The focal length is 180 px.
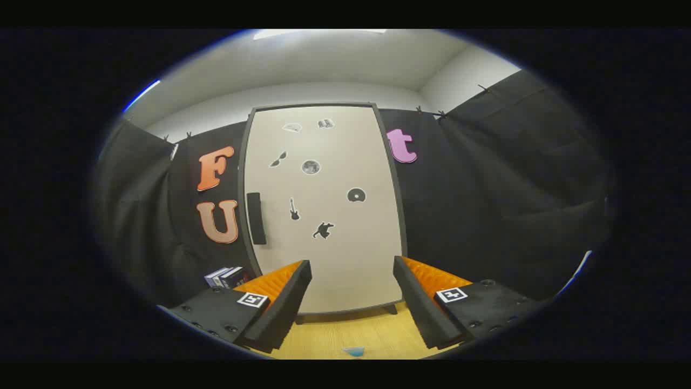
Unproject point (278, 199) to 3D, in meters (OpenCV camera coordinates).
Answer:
(-0.166, -0.005, 0.389)

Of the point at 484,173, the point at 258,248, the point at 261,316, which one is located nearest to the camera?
the point at 261,316

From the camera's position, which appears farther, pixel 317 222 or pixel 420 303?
pixel 317 222

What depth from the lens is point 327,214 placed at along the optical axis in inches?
15.85

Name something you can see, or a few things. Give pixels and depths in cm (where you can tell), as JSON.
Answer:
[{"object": "black vertical handle", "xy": [256, 218], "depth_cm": 36.4}, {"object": "wooden tabletop", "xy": [345, 335]}]

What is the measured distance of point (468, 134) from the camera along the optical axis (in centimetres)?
79.2

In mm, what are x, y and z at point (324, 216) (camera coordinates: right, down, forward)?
(-58, 39, 401)

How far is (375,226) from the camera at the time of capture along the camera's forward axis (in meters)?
0.414

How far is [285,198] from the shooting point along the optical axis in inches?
15.43

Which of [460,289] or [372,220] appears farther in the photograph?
[372,220]

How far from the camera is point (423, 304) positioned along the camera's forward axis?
2.91 inches

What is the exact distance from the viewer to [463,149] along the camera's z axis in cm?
85.5

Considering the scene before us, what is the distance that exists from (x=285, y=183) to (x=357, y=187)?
170mm

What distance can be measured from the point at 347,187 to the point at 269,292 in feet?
1.132

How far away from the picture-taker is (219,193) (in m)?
0.806

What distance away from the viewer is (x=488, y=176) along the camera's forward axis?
2.403 feet

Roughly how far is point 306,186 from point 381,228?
0.211 meters

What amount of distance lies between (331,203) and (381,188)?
128 millimetres
